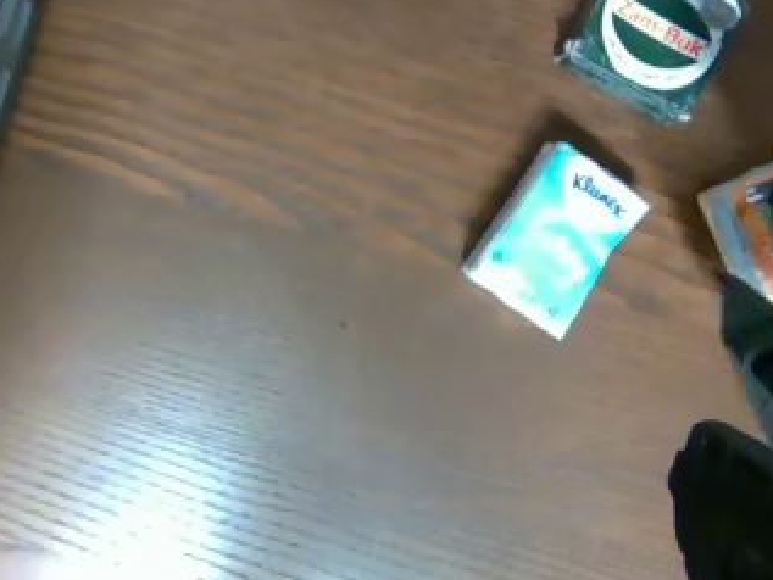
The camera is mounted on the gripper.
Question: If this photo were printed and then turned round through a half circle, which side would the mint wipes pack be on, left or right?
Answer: Left.

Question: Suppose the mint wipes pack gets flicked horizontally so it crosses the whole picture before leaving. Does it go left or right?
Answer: Left.

